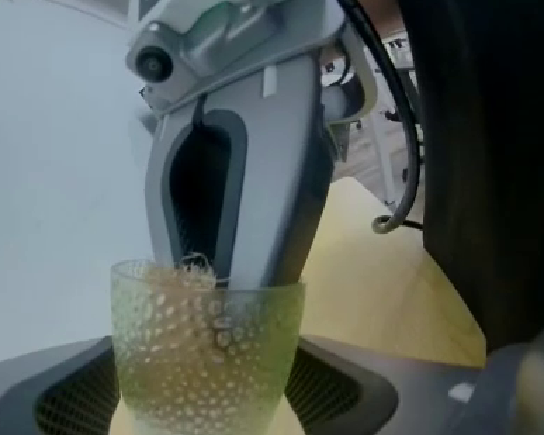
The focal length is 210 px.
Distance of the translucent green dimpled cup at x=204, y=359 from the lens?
2 inches
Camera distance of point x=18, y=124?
11 inches
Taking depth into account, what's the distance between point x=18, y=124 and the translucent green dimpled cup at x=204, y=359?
28 inches
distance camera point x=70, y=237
14 inches
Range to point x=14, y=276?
8 inches
